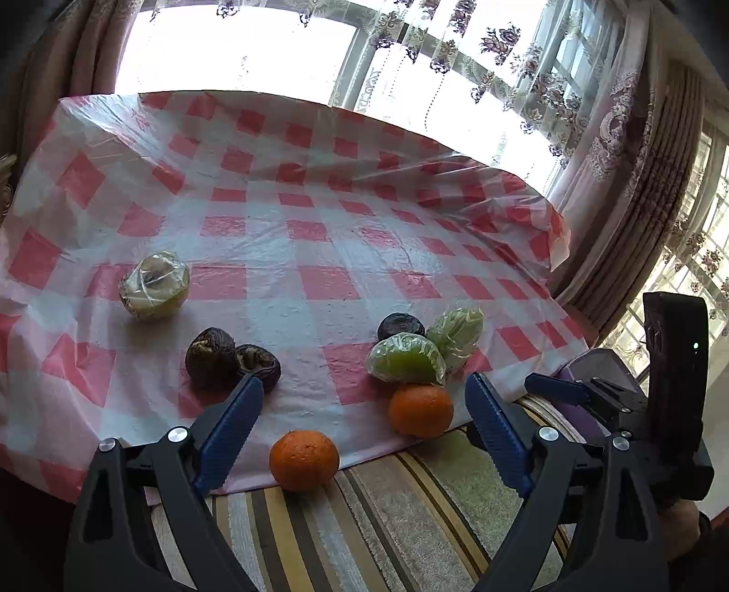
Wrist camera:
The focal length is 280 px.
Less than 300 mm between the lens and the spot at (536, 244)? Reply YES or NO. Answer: NO
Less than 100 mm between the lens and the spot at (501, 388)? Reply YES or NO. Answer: NO
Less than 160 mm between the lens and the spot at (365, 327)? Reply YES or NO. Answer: NO
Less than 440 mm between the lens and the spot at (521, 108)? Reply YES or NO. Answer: NO
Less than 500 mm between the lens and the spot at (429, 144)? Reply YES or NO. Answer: NO
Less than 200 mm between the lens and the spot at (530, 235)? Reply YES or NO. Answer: NO
